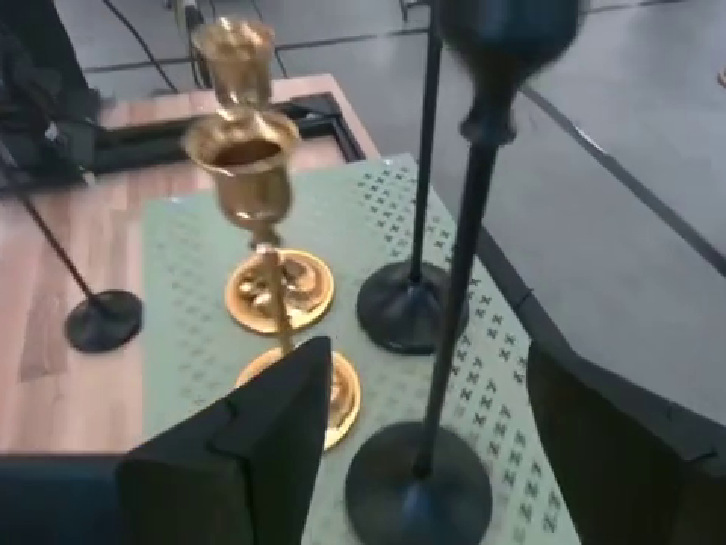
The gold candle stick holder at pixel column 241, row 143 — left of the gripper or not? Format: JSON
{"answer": true}
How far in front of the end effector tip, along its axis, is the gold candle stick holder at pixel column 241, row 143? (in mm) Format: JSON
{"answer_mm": 57}
